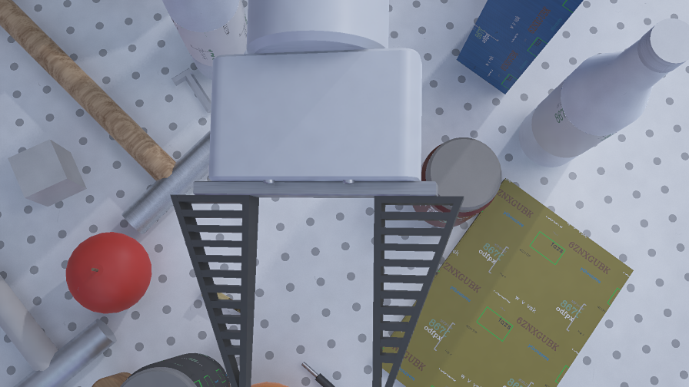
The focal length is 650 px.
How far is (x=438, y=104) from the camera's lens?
641 mm

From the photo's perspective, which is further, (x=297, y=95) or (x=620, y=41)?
(x=620, y=41)

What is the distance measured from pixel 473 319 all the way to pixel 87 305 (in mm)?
336

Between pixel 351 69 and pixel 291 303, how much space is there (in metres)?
0.370

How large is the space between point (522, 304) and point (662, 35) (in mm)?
277

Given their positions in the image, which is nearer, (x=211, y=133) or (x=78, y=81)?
(x=211, y=133)

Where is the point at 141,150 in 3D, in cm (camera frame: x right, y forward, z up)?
(-18.6, 59.8, 4.0)

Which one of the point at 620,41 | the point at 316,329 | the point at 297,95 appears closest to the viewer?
the point at 297,95

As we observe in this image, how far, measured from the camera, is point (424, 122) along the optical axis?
637mm

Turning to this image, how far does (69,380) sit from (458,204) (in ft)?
1.517

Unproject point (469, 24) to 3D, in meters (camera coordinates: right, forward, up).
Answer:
(0.125, 0.657, 0.169)

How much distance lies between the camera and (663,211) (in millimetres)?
628

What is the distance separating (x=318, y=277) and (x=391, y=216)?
0.348 meters

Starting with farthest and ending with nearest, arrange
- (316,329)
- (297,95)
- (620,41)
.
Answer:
(620,41) > (316,329) > (297,95)

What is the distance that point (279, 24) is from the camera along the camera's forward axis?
0.260m

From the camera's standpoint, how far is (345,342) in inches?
23.51

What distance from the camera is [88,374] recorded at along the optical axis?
585 mm

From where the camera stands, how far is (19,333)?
1.855ft

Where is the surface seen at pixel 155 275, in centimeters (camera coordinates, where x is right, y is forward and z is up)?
(-17.4, 60.3, -7.5)

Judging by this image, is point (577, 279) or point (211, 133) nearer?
point (211, 133)

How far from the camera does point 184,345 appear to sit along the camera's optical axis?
592 millimetres

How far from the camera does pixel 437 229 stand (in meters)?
0.265

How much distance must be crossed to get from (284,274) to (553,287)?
0.812 ft
